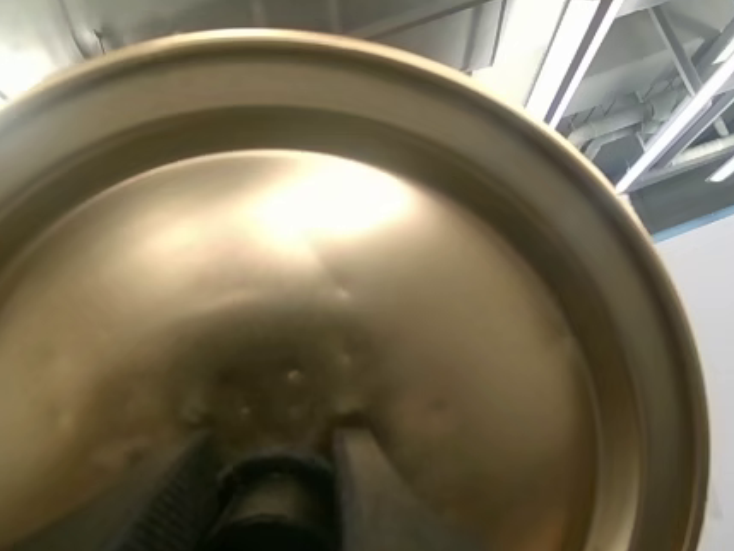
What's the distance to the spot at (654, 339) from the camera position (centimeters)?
The depth is 13.8 centimeters.
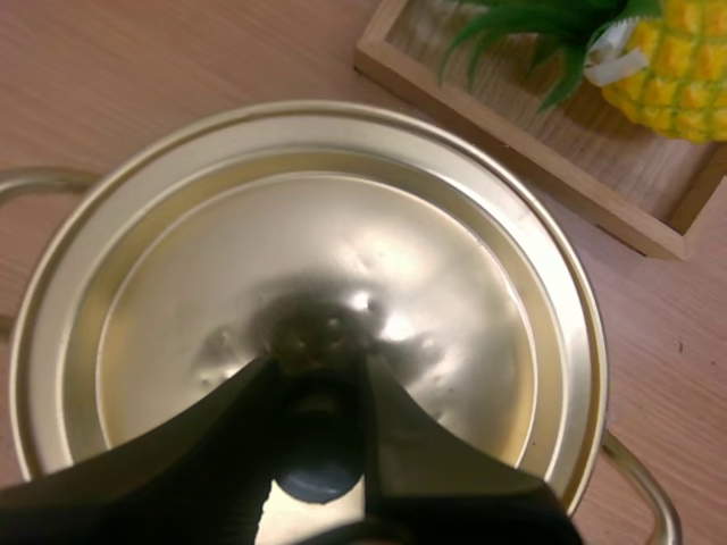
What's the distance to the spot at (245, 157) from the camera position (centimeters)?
The depth is 13.1 centimeters.
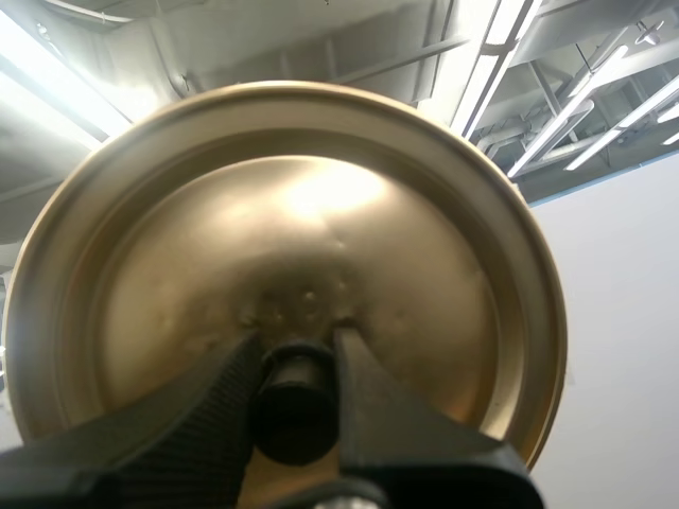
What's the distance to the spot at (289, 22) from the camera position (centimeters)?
The depth is 171.6 centimeters.
